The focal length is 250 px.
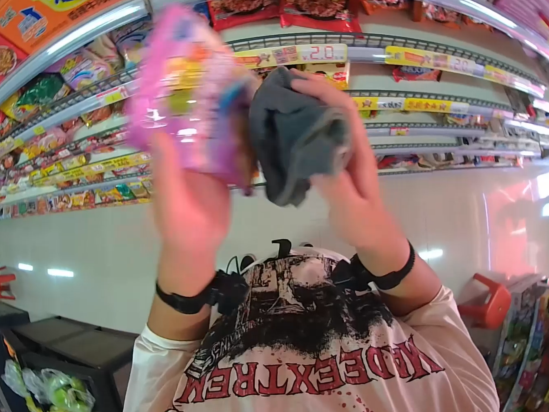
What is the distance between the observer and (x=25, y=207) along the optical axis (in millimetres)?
1417

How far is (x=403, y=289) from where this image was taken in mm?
298

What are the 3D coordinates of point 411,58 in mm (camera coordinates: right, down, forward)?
(326, -333, 442)

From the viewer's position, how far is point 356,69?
0.658 m

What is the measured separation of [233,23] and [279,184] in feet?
1.409

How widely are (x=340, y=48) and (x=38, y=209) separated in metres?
2.532

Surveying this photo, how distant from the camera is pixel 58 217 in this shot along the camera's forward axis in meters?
1.495

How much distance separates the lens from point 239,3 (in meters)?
0.401

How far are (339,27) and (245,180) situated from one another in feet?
1.386

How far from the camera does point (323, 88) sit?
17.9 cm

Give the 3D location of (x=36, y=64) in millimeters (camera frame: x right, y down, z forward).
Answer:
(-469, -291, 267)

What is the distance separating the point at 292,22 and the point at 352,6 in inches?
5.60

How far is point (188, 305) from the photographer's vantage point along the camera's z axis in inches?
10.26

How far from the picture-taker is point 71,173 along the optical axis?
2.959 ft

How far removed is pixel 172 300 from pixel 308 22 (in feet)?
1.823

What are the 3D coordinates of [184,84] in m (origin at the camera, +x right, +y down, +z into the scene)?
(-0.066, -0.092, 0.165)

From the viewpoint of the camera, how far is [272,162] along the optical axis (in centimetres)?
21.5
